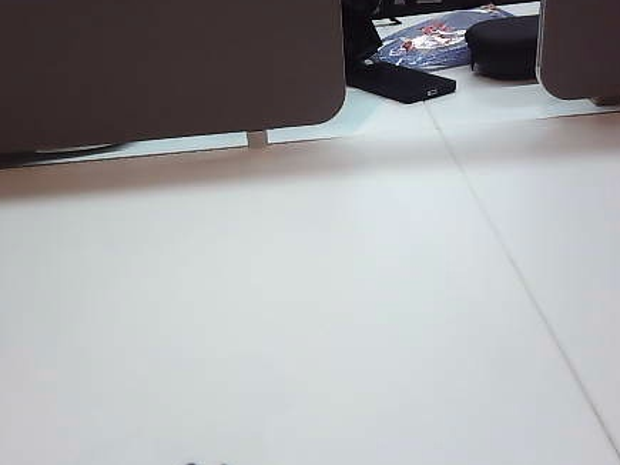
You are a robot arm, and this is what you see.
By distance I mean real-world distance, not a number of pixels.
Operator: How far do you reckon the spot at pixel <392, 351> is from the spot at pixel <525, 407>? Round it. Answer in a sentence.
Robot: A string stretched from the spot at pixel <392, 351> to the spot at pixel <525, 407> would measure 0.08 meters.
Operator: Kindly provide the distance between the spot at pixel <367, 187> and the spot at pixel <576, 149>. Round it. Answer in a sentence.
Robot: From the spot at pixel <367, 187> to the spot at pixel <576, 149> it is 0.20 meters.
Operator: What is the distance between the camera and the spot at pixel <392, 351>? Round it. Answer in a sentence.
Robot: The picture puts the spot at pixel <392, 351> at a depth of 0.38 meters.
